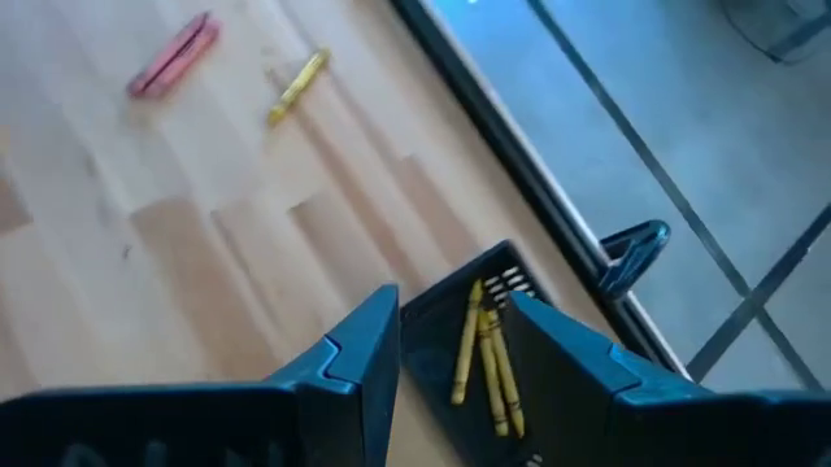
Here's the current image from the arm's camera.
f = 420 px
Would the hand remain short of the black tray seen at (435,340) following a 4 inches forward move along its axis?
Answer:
Yes.
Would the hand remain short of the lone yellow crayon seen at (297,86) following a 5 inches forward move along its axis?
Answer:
Yes.
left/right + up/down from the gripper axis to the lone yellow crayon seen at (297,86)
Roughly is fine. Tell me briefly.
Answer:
Go 4 inches to the left and 2 inches up.
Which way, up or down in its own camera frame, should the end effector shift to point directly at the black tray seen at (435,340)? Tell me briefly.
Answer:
Down in the wrist-cam view.
